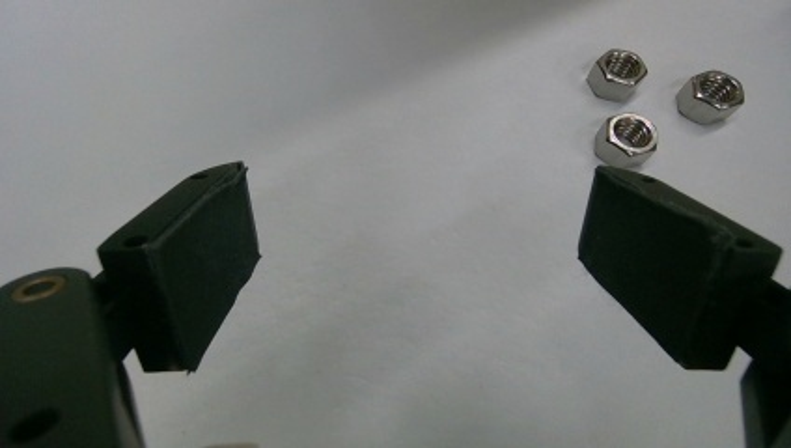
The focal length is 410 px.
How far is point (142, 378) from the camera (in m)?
0.145
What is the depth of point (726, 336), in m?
0.070
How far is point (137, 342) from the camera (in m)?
0.070
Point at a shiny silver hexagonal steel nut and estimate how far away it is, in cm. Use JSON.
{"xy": [627, 139], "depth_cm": 17.6}
